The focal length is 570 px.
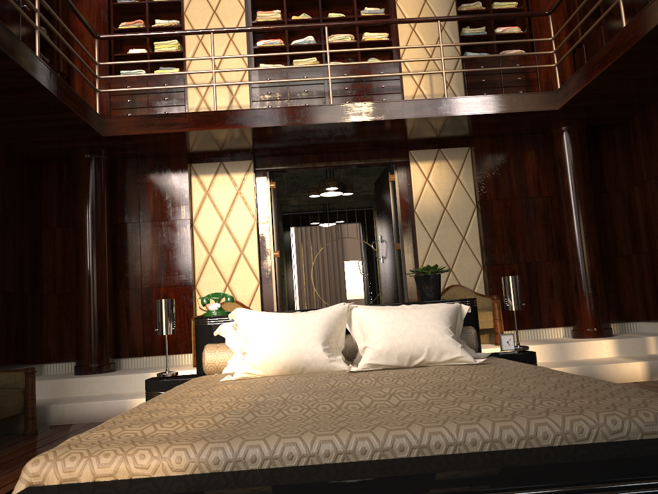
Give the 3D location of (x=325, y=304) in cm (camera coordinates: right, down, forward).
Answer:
(-4, 73, 719)

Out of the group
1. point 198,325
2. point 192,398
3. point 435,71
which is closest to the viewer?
point 192,398

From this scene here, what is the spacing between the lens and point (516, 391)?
1.51 m

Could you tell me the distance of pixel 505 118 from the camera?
4.91 metres

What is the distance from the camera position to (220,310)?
10.2ft

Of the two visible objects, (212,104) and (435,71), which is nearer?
(435,71)

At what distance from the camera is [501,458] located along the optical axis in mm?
1073

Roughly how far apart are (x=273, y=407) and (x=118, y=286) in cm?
411

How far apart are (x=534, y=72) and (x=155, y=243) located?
4.04m

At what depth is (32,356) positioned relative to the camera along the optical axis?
16.0 feet

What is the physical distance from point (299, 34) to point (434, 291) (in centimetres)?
387

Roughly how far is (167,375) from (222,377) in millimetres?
464

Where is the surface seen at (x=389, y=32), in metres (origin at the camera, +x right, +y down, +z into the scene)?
(0.62, -2.22, 5.89)

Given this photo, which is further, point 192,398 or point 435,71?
point 435,71

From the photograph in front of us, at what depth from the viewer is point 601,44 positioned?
5185 mm

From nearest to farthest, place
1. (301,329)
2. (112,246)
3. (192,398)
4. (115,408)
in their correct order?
1. (192,398)
2. (301,329)
3. (115,408)
4. (112,246)

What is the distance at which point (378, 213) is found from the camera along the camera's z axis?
626 cm

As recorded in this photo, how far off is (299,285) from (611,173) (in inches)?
147

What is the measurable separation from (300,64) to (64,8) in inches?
91.5

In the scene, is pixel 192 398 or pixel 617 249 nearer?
pixel 192 398

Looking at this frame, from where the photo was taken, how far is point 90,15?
18.5 ft

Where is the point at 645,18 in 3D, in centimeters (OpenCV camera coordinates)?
(195, -141, 352)

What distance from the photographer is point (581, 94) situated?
4478 mm
